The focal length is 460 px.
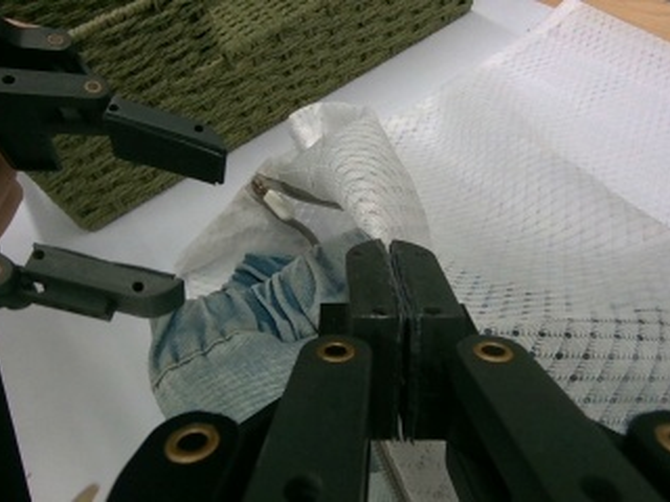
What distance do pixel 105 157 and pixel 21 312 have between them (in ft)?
0.375

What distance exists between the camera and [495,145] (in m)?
0.308

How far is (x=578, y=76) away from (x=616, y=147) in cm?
7.6

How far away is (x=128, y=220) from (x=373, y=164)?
22.8cm

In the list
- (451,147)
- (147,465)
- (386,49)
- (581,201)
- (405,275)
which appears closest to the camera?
(147,465)

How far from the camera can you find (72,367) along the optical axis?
27.0 cm

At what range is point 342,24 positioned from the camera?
0.336m

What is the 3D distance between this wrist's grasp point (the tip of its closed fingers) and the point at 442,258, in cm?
16.1

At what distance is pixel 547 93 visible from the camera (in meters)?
0.328

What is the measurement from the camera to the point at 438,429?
0.081 m

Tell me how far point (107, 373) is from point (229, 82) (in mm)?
203

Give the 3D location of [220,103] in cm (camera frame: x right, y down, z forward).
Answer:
(-8.0, -10.4, 32.2)

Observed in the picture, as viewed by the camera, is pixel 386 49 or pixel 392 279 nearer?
pixel 392 279

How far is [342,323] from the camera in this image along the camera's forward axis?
91mm

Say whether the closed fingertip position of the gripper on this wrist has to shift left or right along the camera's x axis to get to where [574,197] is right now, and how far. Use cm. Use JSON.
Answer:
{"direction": "right", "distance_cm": 13.5}

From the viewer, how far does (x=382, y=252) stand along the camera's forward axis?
111mm

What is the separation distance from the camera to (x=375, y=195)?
0.156 meters

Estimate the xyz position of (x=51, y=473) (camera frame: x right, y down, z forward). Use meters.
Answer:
(-0.146, 0.115, 0.236)

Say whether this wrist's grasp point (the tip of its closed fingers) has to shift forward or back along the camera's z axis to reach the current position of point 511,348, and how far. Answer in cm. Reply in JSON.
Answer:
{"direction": "back", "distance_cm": 4.1}

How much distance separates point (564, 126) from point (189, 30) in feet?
0.829

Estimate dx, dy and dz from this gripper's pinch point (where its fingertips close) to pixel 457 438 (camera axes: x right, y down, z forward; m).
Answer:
(0.008, 0.024, -0.039)

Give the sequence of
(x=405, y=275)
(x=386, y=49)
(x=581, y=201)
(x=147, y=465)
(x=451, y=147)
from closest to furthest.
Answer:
1. (x=147, y=465)
2. (x=405, y=275)
3. (x=581, y=201)
4. (x=451, y=147)
5. (x=386, y=49)

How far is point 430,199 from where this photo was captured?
0.959ft

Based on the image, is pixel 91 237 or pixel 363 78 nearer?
pixel 91 237

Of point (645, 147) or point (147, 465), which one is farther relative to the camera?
point (645, 147)

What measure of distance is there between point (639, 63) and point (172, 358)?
367 millimetres

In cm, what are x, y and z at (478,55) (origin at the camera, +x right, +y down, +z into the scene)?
(11.8, -16.0, 36.7)
